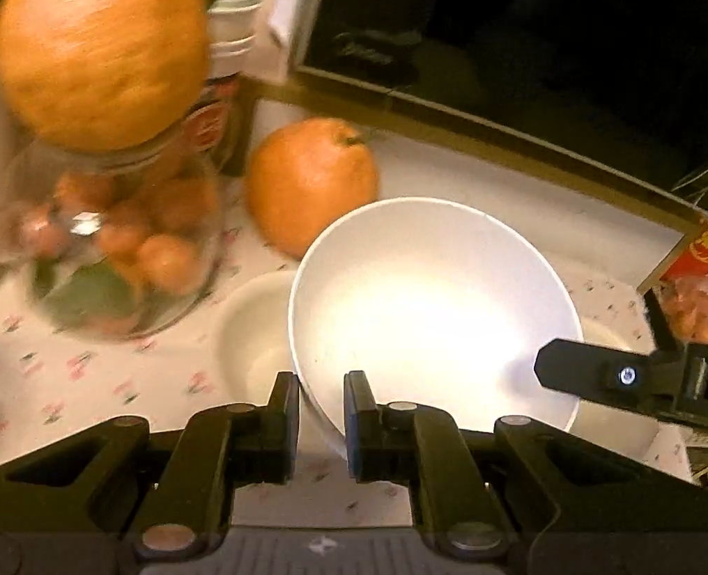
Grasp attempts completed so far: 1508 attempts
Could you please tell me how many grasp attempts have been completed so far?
1508 attempts
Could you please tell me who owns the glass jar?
Sorry, the photo can't show that.
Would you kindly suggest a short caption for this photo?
Robot gripper near a white bowl and fruit
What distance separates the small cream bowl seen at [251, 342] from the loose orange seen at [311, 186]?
0.104 m
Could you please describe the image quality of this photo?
The photo is somewhat soft and grainy, with a bright, washed-out area on one of the objects.
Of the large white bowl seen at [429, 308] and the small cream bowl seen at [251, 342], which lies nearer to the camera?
the large white bowl
